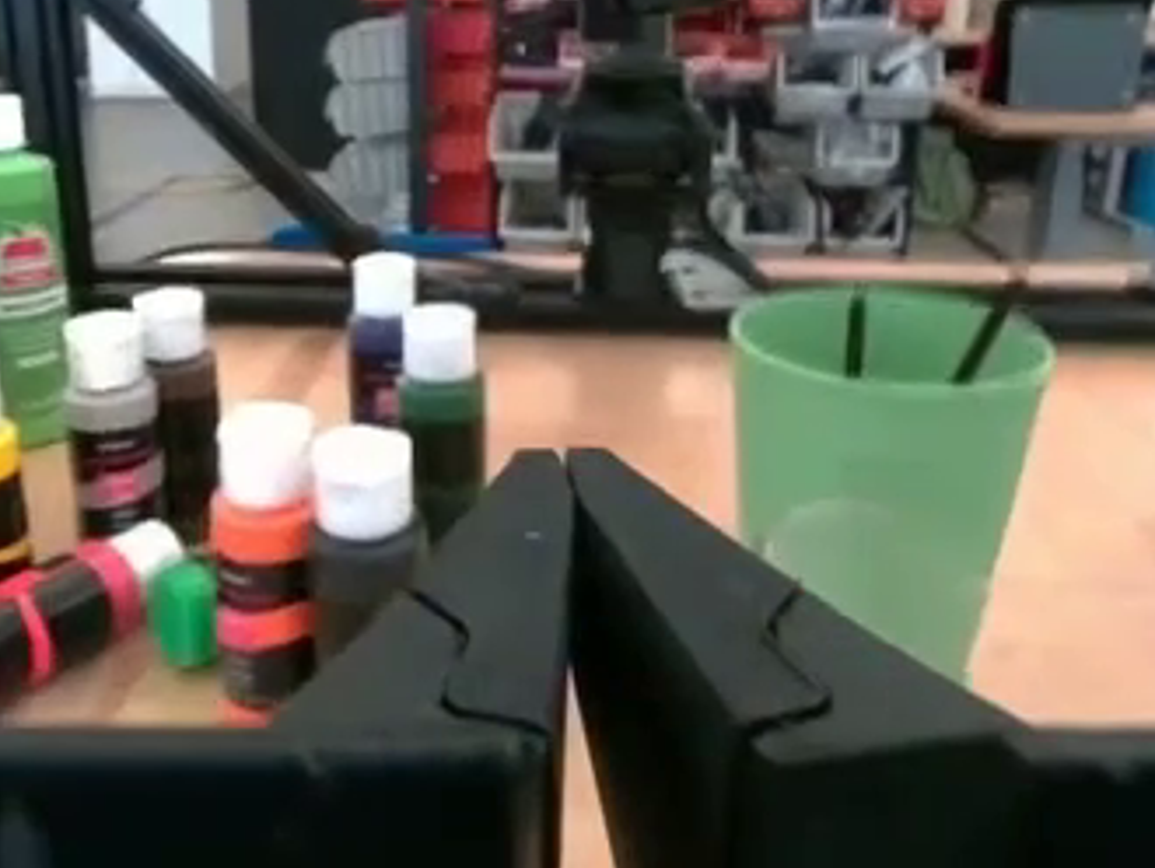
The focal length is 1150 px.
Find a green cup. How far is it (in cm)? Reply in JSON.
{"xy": [880, 453], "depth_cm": 28.7}
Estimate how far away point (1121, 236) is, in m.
3.01
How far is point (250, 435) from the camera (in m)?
0.32
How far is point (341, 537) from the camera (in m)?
0.30
